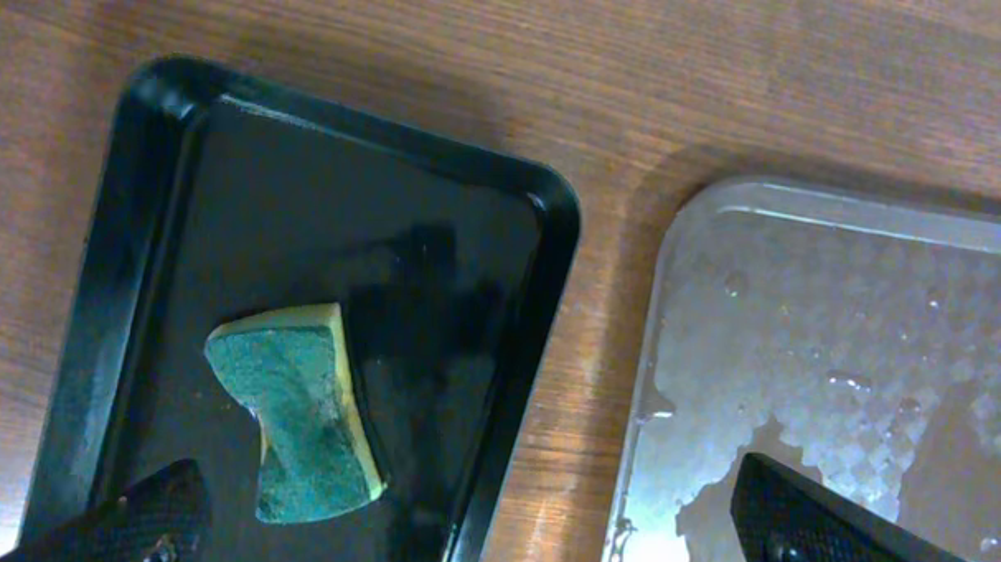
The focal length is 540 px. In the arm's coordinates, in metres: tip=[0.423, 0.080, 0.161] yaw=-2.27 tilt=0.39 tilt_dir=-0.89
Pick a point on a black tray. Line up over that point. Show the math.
Black tray: pixel (162, 248)
Where the gripper would land: (447, 340)
Error right in the image ≈ -0.133 m
Error up in the image ≈ 0.045 m
Image right, in the arm's axes = (cos(yaw), sin(yaw)) = (cos(-2.27), sin(-2.27)) = (-0.644, -0.765)
Image up, in the arm's axes = (-sin(yaw), cos(yaw)) = (0.765, -0.644)
Move = error right * image right + error up * image up = -0.133 * (-0.644, -0.765) + 0.045 * (0.765, -0.644) = (0.120, 0.073) m
New position = tip + move = (0.423, 0.080) + (0.120, 0.073) = (0.543, 0.153) m
Length of the move = sqrt(0.120^2 + 0.073^2) = 0.140 m
Lined up already (within 0.02 m)? 0.140 >= 0.02, so no
